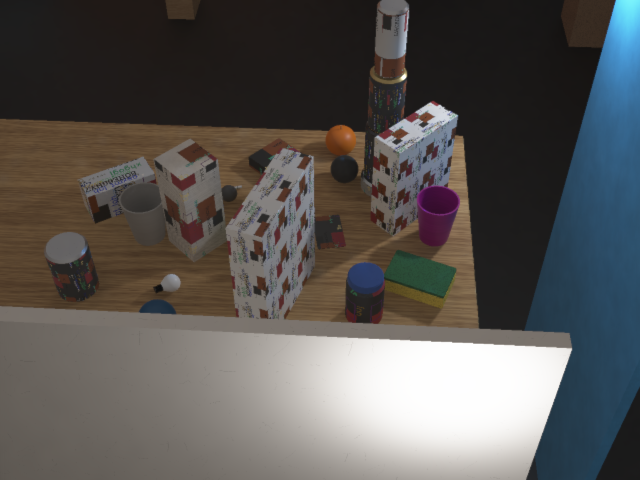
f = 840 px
Q: What's the range from the camera to the point at 319,247?
A: Around 1.59m
Q: What distance separates the point at 561,124 from the camera?
A: Around 3.01m
Q: Next, the distance between the box at 191,199 and the can at 391,38.
A: Around 0.44m
Q: How far is the jar at 364,293 from me, looking through this camera?
A: Around 1.39m
